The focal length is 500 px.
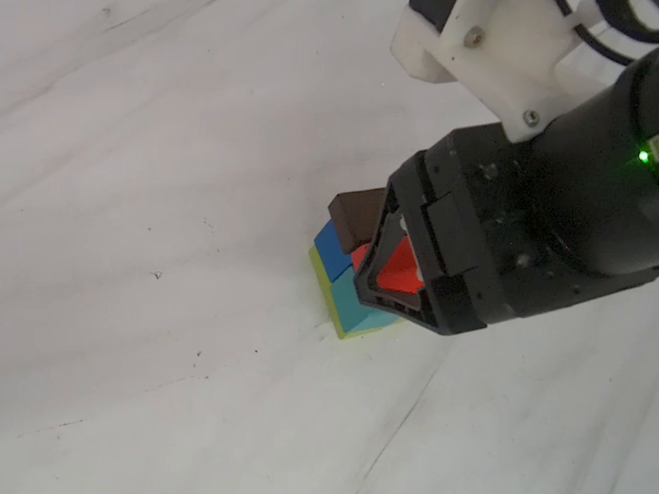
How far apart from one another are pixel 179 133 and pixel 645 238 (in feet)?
0.861

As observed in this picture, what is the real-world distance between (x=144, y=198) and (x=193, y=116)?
7.4cm

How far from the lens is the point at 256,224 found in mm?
340

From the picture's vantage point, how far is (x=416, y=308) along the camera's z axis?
23.9 cm

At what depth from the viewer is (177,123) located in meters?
0.348

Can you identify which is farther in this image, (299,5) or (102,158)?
(299,5)

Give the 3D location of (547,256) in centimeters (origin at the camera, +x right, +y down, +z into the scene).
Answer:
(7.2, 0.5, 20.5)

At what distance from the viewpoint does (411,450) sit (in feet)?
1.041

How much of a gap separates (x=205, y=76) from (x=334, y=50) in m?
0.114

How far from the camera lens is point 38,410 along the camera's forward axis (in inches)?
9.18

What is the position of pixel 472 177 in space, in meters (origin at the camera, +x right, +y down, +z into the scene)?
(0.046, -0.022, 0.201)

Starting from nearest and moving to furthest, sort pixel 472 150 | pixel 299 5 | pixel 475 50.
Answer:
1. pixel 472 150
2. pixel 475 50
3. pixel 299 5

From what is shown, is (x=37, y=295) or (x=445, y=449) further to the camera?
(x=445, y=449)

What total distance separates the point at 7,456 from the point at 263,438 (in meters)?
0.140

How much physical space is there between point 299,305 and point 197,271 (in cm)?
6.8

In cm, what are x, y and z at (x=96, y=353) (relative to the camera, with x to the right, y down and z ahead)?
(-13.0, 5.5, 25.9)

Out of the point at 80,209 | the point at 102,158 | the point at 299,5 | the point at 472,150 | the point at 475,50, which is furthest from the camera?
the point at 299,5

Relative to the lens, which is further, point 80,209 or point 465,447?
point 465,447

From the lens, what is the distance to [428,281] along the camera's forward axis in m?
0.215

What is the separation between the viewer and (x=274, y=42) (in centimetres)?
41.7

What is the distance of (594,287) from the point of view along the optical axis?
0.696ft

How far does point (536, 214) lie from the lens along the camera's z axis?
207mm

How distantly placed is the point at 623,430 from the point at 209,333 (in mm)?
281
